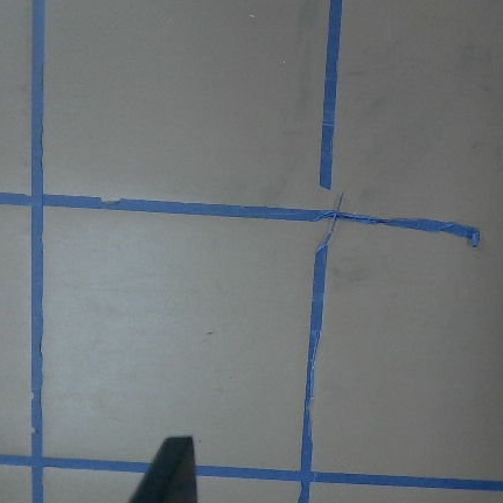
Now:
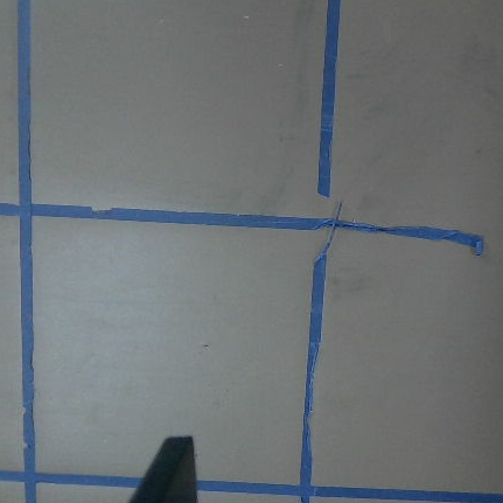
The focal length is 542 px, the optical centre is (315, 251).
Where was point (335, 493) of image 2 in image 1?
[334, 479]
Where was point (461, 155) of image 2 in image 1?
[458, 150]
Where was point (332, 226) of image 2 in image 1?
[333, 218]
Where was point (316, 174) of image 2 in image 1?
[318, 167]
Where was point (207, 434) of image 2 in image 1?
[210, 420]
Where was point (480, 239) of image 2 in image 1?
[476, 231]
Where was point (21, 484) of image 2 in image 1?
[28, 469]
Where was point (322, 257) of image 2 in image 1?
[323, 247]
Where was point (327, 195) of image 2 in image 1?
[328, 187]
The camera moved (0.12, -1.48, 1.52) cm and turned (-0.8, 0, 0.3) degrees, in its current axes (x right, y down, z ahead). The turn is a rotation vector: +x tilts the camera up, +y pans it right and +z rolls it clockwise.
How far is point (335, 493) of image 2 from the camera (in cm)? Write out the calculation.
In image 1: (334, 479)
Lens distortion: small
Corrected for the turn = (334, 479) rotated by (0.8, 0, -0.3) degrees = (335, 470)
Shift in y = 470 − 493 = -23 px
Pixels from centre = 470 − 251 = 219 px
Depth = (focal length × move down − pixels from centre × move ahead) ÷ shift = (542 × (-1.48) − 219 × 1.52) ÷ (-23) = (-802.16 − 332.88) ÷ (-23) = -1135.04 ÷ (-23) = 49.3 cm
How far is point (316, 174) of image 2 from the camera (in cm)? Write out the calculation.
In image 1: (318, 167)
Lens distortion: small
Corrected for the turn = (318, 167) rotated by (0.8, 0, -0.3) degrees = (318, 159)
Shift in y = 159 − 174 = -15 px
Pixels from centre = 159 − 251 = -92 px
Depth = (focal length × move down − pixels from centre × move ahead) ÷ shift = (542 × (-1.48) − (-92) × 1.52) ÷ (-15) = (-802.16 − (-139.84)) ÷ (-15) = -662.32 ÷ (-15) = 44.2 cm
